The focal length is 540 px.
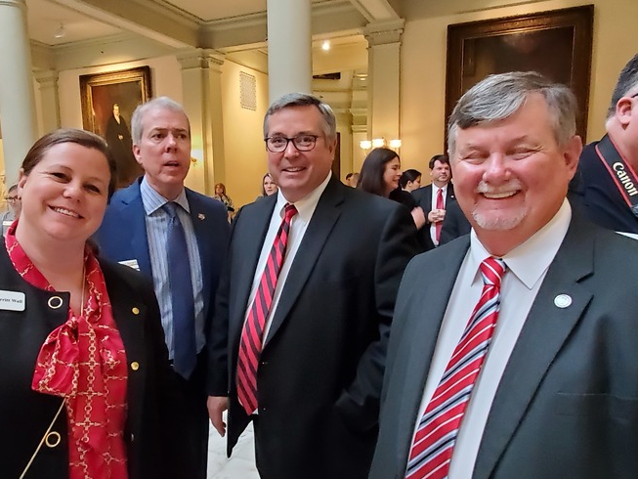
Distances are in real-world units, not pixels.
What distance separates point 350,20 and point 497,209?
10.3 metres

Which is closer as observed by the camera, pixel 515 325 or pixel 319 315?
pixel 515 325

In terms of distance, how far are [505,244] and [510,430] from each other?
0.34 meters

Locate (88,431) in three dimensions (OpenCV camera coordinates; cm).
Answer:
(-53, 44, 118)

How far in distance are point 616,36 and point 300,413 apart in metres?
9.47

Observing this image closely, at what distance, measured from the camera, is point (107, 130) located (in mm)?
12506

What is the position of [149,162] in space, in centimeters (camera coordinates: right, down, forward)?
(-62, -28, 192)

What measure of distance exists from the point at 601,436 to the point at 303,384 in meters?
0.93

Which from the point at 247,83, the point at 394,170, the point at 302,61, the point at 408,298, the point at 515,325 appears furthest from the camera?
the point at 247,83

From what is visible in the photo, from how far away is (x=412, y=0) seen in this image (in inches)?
391

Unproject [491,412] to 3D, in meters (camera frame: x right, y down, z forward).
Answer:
(0.30, 0.30, 0.95)

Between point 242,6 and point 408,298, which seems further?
point 242,6

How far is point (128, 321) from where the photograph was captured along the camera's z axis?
1.30 m

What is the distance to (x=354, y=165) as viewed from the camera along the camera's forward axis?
1962 cm

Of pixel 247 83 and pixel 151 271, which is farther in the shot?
pixel 247 83

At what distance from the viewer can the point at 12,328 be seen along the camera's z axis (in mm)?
1124

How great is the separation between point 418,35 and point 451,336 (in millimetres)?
9789

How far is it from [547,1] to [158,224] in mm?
9186

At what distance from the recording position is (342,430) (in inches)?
65.4

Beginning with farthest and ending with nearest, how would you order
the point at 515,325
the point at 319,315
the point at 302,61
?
the point at 302,61 > the point at 319,315 > the point at 515,325

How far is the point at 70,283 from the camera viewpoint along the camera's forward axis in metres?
1.27

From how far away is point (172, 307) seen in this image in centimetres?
195

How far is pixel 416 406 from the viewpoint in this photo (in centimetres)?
109
